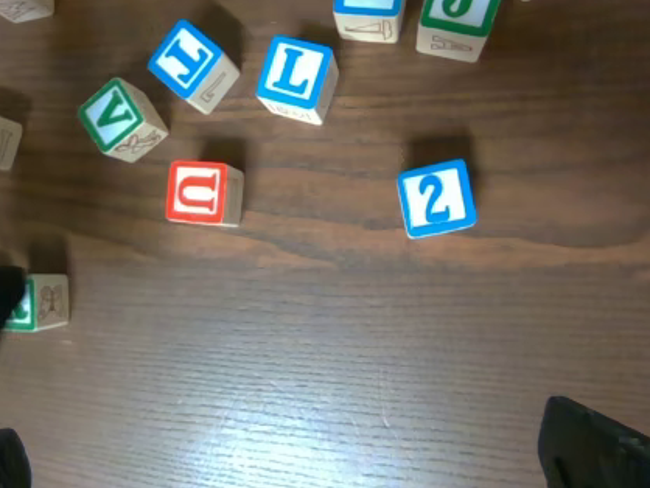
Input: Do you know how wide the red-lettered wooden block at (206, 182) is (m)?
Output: 0.037 m or so.
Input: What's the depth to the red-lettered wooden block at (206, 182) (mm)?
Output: About 248 mm.
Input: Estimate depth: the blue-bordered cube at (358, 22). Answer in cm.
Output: Roughly 23.5 cm.
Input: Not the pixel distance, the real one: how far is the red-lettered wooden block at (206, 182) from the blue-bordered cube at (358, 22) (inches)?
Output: ~4.1 in
